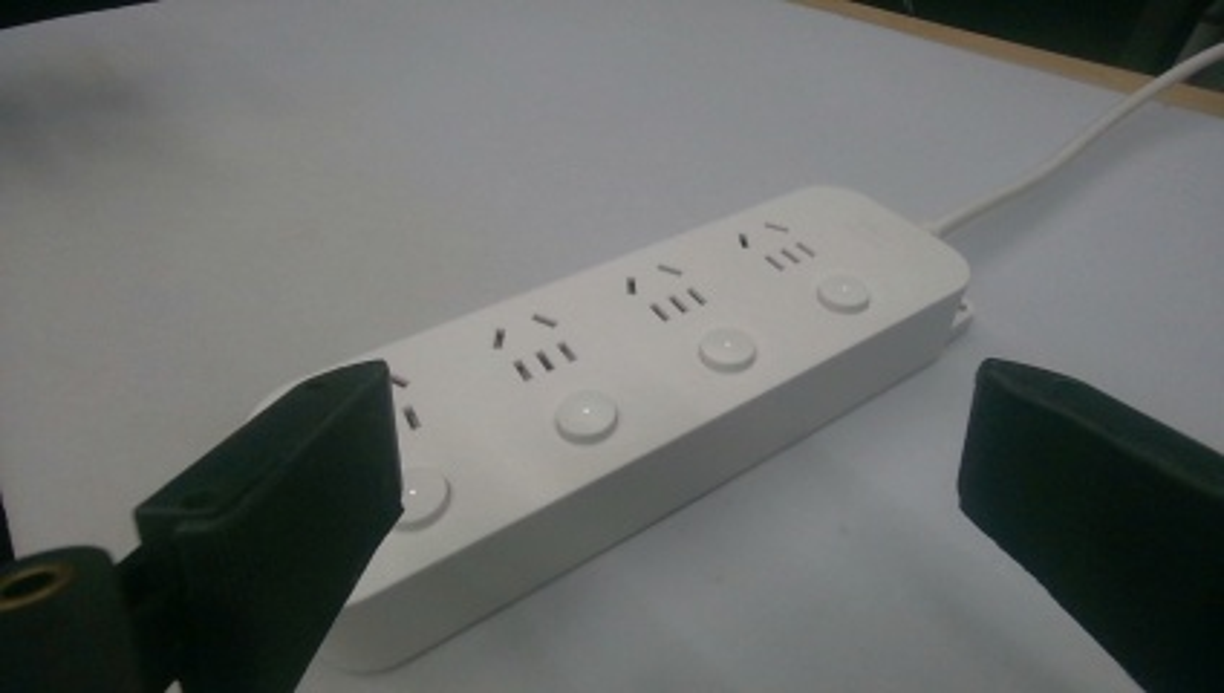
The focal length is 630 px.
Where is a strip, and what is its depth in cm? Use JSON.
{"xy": [650, 379], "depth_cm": 15.8}
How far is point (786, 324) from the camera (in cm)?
17.1
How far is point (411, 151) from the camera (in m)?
0.311
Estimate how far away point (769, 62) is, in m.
0.390
